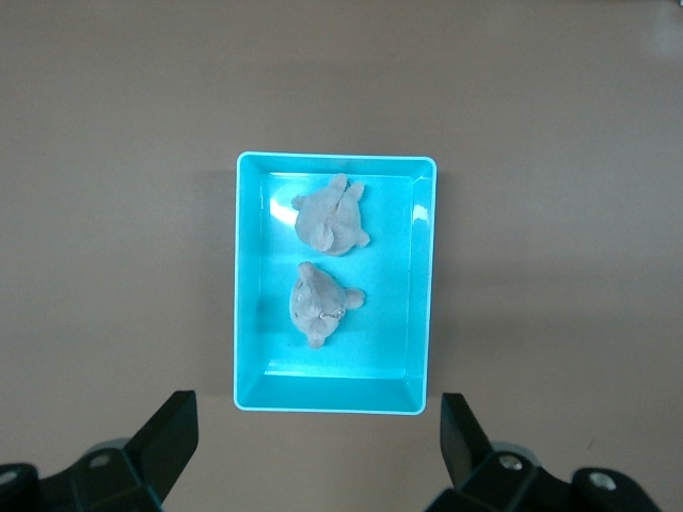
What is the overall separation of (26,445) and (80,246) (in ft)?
1.02

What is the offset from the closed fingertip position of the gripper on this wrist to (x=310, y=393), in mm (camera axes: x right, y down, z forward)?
(-38, 120, 404)

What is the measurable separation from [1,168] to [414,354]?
2.122ft

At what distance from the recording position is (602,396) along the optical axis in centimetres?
61.9

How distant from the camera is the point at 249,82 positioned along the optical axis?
588 millimetres

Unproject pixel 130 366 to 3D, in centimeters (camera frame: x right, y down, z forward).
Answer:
(-31.8, 15.7, 61.1)

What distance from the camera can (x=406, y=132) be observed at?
1.949 ft

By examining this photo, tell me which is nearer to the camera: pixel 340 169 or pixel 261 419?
pixel 340 169

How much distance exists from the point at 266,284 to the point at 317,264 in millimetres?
81

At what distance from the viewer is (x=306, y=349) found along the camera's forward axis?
2.017 ft

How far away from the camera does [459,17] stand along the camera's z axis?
1.917ft

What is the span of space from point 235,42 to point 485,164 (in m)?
0.40

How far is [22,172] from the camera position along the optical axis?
1.942ft

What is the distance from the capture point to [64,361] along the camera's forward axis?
1.998ft

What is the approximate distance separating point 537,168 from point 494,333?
0.25m

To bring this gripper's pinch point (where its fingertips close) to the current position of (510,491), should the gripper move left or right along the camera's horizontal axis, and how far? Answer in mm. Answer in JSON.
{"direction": "right", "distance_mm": 48}

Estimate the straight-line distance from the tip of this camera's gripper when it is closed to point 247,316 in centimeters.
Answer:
40.7

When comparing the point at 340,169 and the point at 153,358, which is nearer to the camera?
the point at 340,169

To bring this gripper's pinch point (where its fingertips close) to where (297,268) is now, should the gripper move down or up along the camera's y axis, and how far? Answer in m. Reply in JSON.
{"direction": "up", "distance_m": 0.051}

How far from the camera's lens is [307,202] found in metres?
0.55

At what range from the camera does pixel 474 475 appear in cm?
10.3

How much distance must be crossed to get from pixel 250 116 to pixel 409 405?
0.46 m

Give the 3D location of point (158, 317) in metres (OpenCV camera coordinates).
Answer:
(-0.275, 0.084, 0.607)

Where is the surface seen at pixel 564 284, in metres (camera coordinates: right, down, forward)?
(0.324, 0.035, 0.608)

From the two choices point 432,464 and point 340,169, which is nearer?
point 340,169
